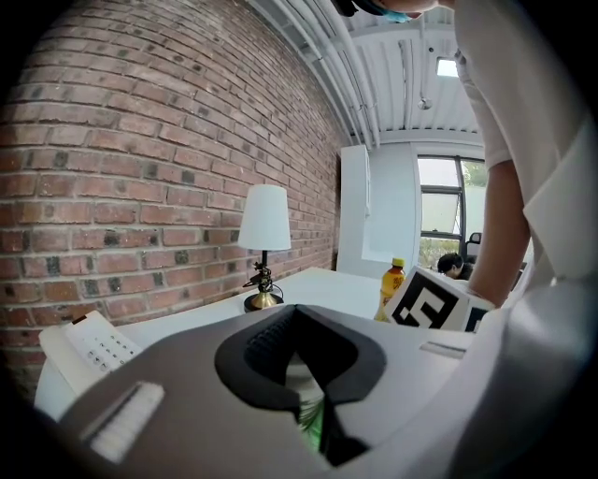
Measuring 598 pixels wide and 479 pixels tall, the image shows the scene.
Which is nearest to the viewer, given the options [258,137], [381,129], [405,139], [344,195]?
[258,137]

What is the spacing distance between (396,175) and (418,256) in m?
1.511

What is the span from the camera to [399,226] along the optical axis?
2161 millimetres

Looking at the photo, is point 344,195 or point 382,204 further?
point 382,204

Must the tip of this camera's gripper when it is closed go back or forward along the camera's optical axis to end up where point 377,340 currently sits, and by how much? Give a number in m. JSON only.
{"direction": "back", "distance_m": 0.062}

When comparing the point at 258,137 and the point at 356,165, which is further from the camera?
the point at 356,165

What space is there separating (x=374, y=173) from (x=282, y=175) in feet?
7.963

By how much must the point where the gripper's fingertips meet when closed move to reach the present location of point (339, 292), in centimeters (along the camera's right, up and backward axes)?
(18.9, -19.8, -50.0)

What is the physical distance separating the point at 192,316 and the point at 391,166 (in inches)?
126.30

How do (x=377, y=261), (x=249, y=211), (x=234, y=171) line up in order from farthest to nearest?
(x=377, y=261)
(x=234, y=171)
(x=249, y=211)

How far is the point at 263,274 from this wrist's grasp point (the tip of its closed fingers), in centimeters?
33.7

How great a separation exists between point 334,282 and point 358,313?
313 mm

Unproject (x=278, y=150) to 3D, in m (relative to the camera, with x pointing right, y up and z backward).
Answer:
(-0.093, 0.455, -0.660)

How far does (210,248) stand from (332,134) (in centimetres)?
164.0

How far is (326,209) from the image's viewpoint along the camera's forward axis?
1271 millimetres

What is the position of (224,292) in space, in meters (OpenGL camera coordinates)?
(-0.268, -0.204, -0.472)

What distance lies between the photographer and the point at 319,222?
1147mm

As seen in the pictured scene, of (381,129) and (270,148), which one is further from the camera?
(381,129)

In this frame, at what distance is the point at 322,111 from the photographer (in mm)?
1117

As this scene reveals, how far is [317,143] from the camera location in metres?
1.035

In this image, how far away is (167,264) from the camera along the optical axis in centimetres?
31.0

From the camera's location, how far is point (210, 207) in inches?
16.24

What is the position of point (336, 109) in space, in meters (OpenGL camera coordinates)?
(0.548, 1.755, -1.504)

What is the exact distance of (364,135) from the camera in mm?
1850

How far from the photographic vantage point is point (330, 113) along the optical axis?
129.1 cm

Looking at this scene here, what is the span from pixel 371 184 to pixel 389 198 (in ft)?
1.385

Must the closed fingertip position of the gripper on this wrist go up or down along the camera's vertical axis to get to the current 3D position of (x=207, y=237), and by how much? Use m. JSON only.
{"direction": "up", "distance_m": 0.055}
